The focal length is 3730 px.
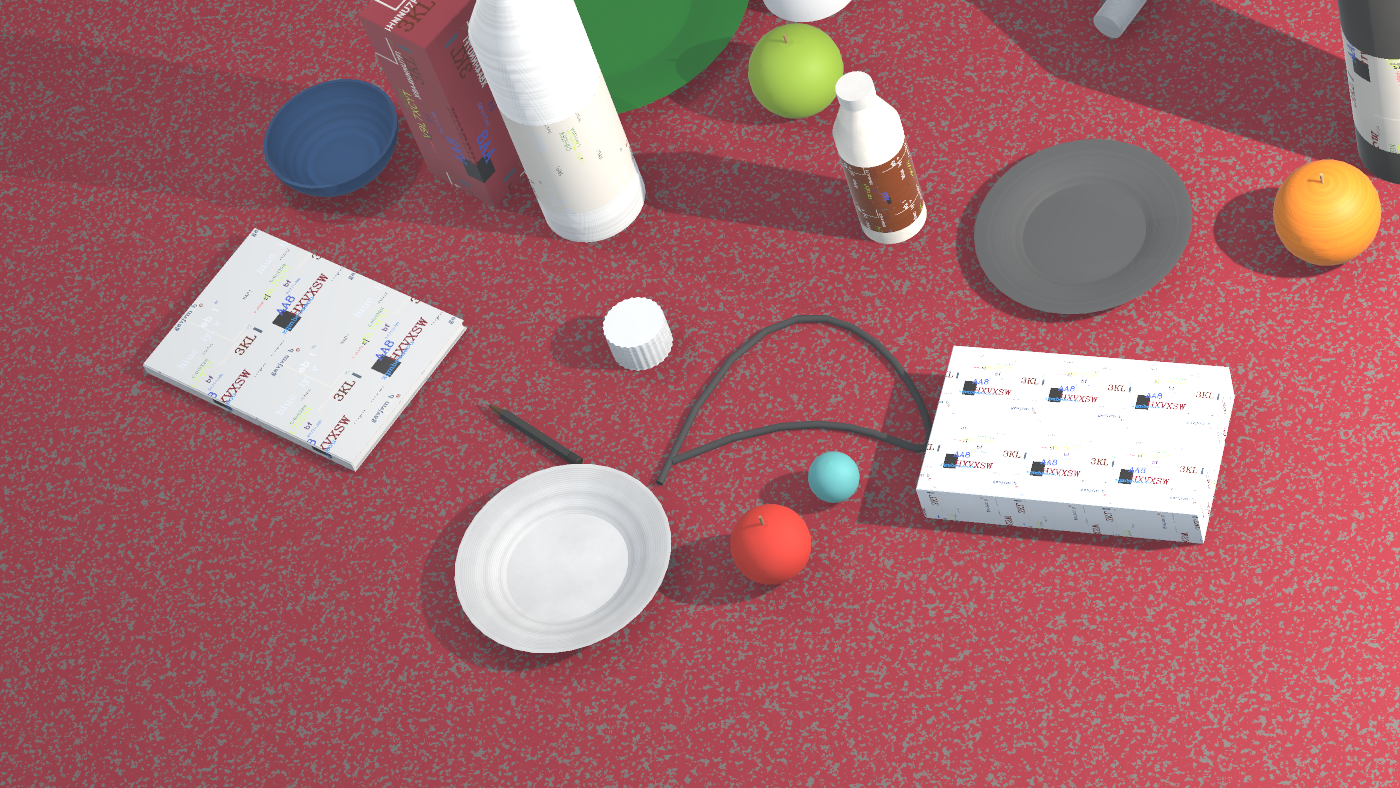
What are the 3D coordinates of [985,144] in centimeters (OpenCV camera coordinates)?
(23.5, -20.5, 306.5)

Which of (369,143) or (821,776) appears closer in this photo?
(821,776)

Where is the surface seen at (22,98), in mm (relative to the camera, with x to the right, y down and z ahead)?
(-608, -265, 3348)

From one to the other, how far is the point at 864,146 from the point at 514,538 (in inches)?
16.28

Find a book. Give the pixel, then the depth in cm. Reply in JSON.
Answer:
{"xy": [305, 348], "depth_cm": 308.9}

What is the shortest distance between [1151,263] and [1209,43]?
23.6 centimetres

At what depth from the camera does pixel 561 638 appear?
286.2 cm

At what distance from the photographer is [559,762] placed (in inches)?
110.79

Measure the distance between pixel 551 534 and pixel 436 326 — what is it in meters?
0.238

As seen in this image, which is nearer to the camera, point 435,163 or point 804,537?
point 804,537

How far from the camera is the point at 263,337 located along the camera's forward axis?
310.6cm

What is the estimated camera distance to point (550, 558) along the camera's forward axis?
2919 mm

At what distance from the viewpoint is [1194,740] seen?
2.702 m

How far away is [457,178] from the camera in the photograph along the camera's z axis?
315.2 cm

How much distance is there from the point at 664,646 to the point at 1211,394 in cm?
45.8

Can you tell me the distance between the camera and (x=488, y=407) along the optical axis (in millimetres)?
3025

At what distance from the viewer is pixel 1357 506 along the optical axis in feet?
9.135

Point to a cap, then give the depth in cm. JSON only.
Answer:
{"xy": [637, 333], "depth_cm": 299.3}

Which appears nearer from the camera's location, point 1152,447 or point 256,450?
point 1152,447
